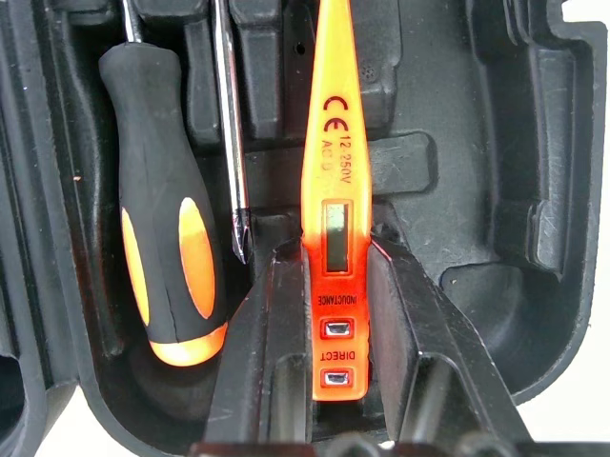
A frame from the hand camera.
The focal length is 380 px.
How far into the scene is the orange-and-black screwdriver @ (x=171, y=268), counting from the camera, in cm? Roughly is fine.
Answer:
9 centimeters
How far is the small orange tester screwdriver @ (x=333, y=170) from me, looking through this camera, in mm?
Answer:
88 millimeters
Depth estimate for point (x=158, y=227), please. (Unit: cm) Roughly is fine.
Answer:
9 centimeters
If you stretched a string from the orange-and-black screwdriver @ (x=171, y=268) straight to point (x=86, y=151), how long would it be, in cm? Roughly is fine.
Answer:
4 centimeters
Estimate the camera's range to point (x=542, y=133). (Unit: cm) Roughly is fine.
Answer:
10 centimeters
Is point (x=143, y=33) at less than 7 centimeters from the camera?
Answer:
no
